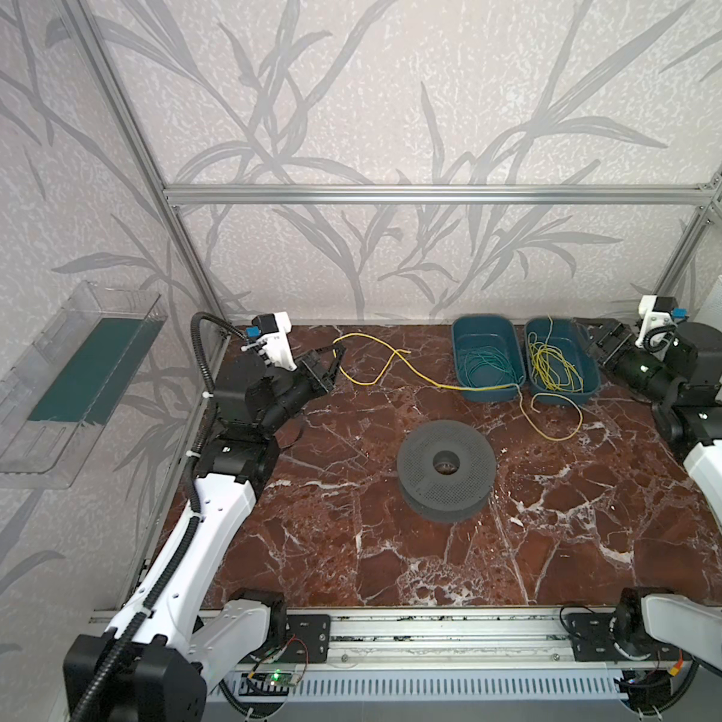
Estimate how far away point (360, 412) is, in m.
1.057
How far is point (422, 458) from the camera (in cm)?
90.5
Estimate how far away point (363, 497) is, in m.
0.921
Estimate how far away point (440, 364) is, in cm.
115.5
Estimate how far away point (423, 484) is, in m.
0.869
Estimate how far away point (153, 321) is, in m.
0.758
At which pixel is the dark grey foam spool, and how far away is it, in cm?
(454, 479), 87.3 cm
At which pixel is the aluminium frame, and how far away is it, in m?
(209, 289), 1.157 m
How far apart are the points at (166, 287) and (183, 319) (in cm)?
9.9
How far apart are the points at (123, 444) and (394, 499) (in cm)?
54.5
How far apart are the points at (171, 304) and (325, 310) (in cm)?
38.1
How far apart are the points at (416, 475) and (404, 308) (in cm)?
52.6
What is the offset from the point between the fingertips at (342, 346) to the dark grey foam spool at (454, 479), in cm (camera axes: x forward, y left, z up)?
14.4, -19.7, -25.8
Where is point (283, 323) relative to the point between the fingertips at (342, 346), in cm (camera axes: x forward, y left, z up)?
-6.7, 7.7, 3.2
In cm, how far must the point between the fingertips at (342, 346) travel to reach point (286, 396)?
14.4
